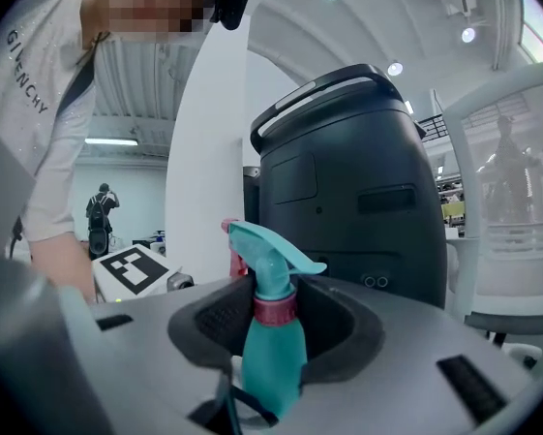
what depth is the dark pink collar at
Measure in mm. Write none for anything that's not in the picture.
About 94 millimetres from the camera.
